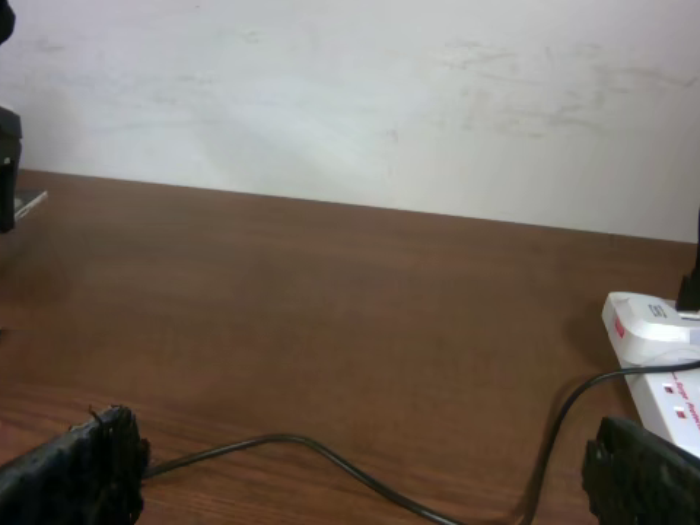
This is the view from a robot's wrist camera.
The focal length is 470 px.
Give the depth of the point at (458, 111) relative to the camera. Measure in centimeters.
55
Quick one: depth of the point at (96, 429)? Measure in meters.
0.08
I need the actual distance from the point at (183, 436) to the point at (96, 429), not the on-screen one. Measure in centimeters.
24
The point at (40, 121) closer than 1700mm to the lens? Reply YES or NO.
YES.
